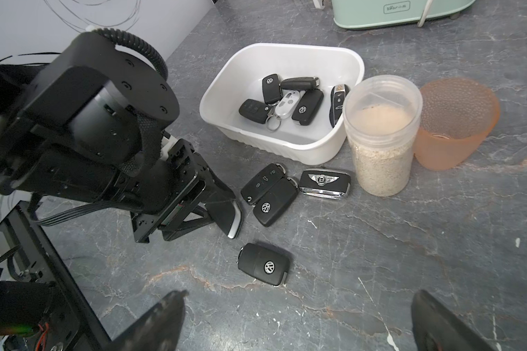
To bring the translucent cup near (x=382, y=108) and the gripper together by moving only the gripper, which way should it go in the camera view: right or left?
right
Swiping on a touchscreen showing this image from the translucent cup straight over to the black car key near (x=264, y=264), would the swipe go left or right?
left
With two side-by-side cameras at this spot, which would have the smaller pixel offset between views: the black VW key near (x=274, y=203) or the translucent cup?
the black VW key
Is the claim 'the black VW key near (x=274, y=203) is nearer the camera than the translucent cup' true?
no
